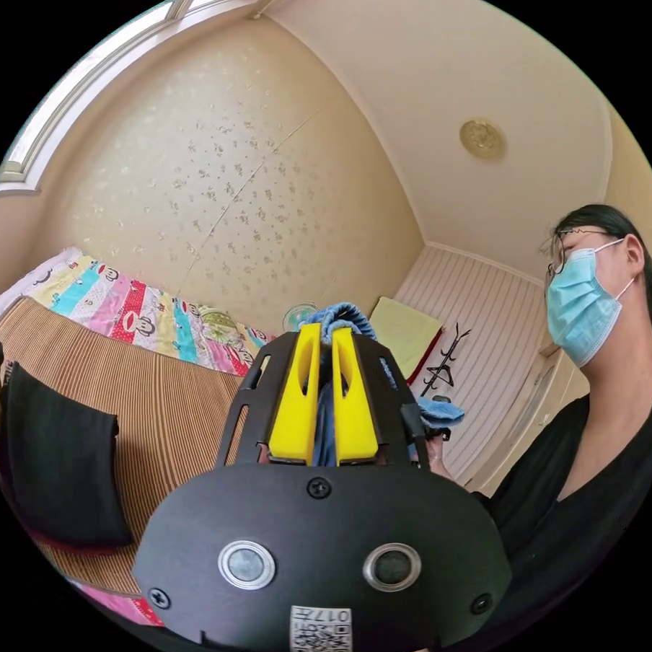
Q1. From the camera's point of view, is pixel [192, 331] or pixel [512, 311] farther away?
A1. pixel [512, 311]

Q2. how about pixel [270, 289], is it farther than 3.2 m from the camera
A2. nope

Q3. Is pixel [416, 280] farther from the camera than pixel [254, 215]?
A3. yep

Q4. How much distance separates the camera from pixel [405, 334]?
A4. 2.63 m

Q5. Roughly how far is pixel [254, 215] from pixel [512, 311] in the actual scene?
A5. 3.32 m

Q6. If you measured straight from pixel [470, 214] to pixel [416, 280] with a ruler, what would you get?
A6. 1.36 m

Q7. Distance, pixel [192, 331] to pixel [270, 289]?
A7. 0.89 m

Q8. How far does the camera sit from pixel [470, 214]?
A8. 2.02 m

